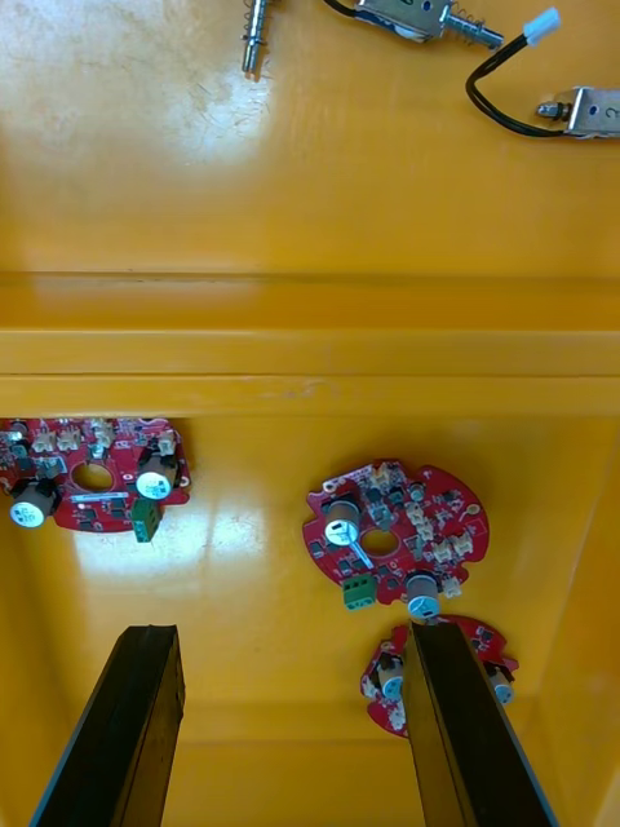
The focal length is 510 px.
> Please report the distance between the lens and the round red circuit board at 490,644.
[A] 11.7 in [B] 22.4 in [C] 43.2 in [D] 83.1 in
A
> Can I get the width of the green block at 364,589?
0.7 in
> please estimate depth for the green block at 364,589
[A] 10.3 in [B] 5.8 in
A
